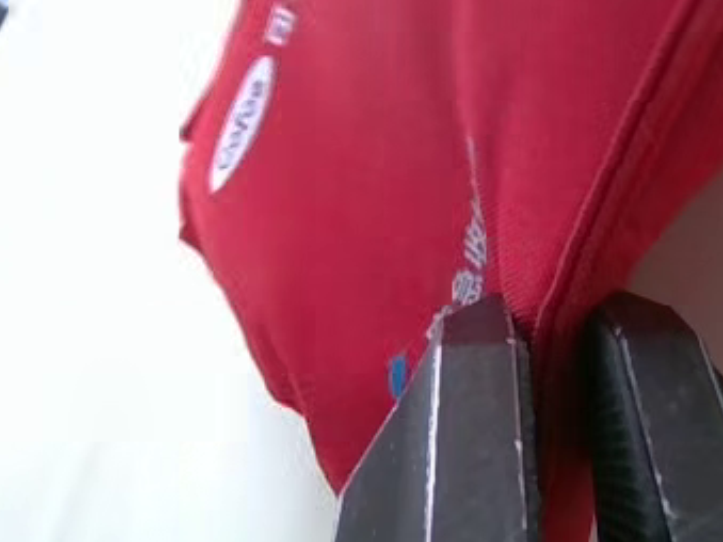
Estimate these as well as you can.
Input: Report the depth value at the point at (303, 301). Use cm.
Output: 15.5 cm
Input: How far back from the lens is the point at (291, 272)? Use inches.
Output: 6.3 in
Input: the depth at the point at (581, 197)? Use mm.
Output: 81 mm
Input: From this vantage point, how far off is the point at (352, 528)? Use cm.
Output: 6.4 cm
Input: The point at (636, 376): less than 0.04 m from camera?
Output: no
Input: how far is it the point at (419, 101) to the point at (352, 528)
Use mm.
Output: 83 mm
